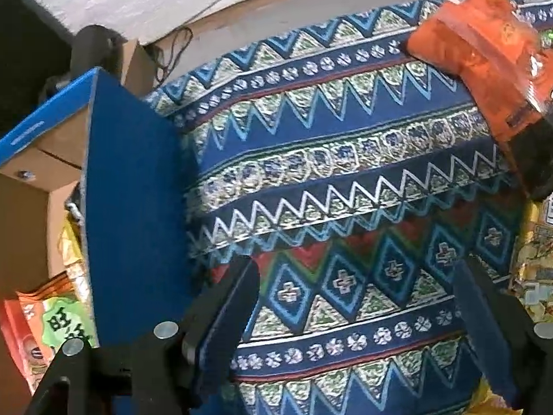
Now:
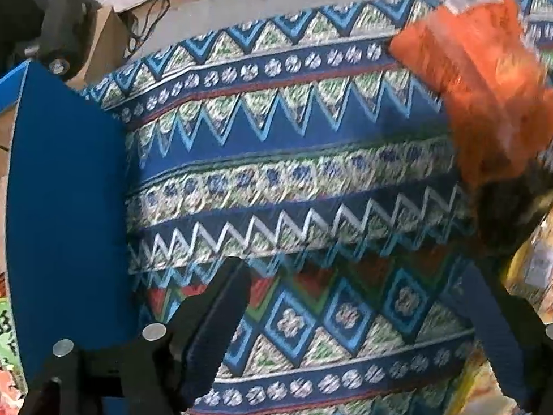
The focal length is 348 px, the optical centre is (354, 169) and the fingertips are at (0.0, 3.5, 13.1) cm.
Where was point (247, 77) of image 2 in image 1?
[289, 78]
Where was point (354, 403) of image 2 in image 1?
[406, 354]
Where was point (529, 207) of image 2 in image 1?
[543, 164]
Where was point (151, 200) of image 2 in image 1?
[211, 188]
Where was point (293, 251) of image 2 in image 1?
[342, 218]
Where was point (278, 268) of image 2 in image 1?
[330, 233]
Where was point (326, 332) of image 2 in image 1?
[376, 288]
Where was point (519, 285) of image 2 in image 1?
[541, 226]
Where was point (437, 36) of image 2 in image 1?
[448, 24]
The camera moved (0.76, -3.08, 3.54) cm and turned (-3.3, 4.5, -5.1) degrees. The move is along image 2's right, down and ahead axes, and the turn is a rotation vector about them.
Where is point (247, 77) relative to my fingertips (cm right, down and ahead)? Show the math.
Same point in image 1: (289, 78)
Lens distortion: small
With the camera's turn undone = (289, 78) rotated by (3.3, -4.5, 5.1) degrees = (268, 48)
Disparity in y = 48 - 77 = -29 px
Pixels from centre = 48 - 169 = -121 px
Depth = (focal length * move down - pixels from centre * move ahead) / disparity = (348 * (-3.08) - (-121) * 3.54) / (-29) = (-1071.84 - (-428.34)) / (-29) = -643.5 / (-29) = 22.2 cm
Right of the camera ~ -7.2 cm
Down from the camera ~ -6.2 cm
From the fingertips = (right, down, depth) - fingertips = (-7.2, -6.2, 22.2) - (0.0, 3.5, 13.1) = (-7.2, -9.7, 9.1) cm
Between the fingers? no
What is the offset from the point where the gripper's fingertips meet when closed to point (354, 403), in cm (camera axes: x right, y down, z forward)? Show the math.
Same point in image 1: (406, 354)
Lens distortion: too large to triangulate
Depth ~ 17.5 cm
Right of the camera ~ 0.0 cm
Down from the camera ~ 14.1 cm
From the fingertips = (right, down, depth) - fingertips = (0.0, 14.1, 17.5) - (0.0, 3.5, 13.1) = (0.0, 10.6, 4.4) cm
Between the fingers? no
